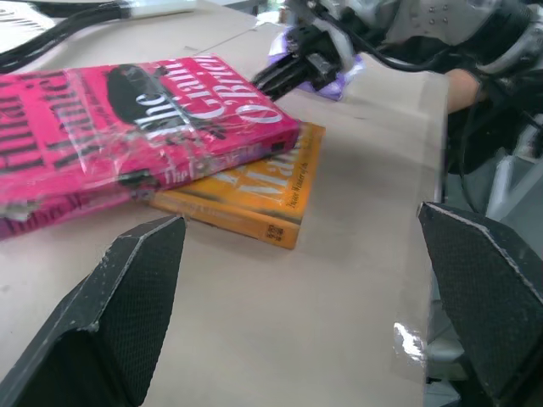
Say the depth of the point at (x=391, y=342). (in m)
Roughly 0.209 m from the viewpoint.
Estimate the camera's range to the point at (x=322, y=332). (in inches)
About 8.1 in.
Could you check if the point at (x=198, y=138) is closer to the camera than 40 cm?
yes
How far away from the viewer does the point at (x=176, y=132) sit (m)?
It's about 0.253 m away.
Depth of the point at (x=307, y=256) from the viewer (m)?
Roughly 0.248 m.
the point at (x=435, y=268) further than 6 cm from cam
yes
